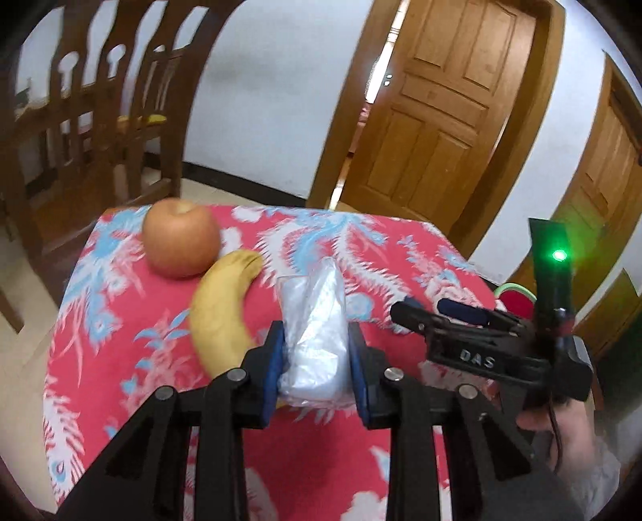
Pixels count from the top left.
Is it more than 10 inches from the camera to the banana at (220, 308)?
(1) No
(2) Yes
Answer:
(1) No
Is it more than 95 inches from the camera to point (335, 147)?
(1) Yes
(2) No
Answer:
(2) No
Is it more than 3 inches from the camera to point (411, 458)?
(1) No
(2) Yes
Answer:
(1) No
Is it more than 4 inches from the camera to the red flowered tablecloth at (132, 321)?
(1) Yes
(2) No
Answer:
(1) Yes
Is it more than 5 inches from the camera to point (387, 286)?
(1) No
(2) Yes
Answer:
(2) Yes
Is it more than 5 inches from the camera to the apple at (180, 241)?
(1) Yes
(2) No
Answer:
(1) Yes
